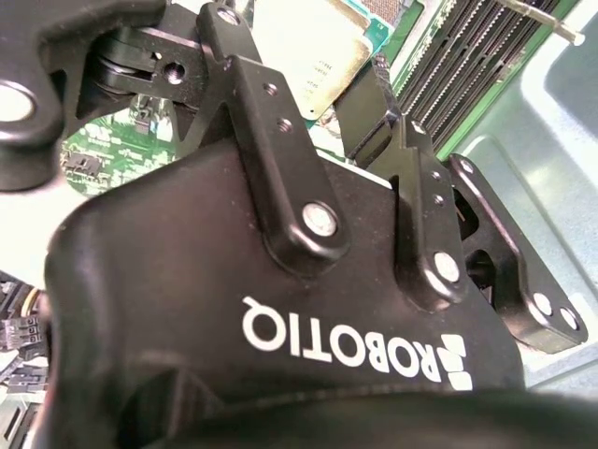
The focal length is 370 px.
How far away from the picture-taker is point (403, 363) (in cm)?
7.2

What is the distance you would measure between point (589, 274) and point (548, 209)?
1.22 inches

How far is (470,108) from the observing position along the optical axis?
185mm

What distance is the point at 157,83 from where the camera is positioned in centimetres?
11.7

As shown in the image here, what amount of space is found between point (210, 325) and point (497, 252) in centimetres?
9.6

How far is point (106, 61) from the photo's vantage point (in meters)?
0.108

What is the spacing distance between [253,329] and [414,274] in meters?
0.039

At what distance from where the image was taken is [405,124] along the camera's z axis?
13.4 cm

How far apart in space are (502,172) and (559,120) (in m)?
0.031

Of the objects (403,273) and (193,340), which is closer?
(193,340)

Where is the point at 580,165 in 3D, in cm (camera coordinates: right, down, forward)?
(10.6, -2.2, 13.6)

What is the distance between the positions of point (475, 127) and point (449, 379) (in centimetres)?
15.6

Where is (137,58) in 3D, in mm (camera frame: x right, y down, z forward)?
(-47, -49, 109)

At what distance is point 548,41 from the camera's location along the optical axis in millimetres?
163

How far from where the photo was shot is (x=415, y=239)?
8.7 cm

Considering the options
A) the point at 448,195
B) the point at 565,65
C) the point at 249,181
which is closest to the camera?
the point at 249,181

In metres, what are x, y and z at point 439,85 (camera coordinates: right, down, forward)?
(0.068, -0.066, 0.176)

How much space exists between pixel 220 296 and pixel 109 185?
0.193m

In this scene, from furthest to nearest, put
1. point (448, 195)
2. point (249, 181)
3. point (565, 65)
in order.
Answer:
point (565, 65) → point (448, 195) → point (249, 181)

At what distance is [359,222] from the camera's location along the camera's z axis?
89 millimetres

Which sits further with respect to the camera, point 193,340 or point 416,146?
point 416,146

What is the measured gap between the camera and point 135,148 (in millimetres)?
203
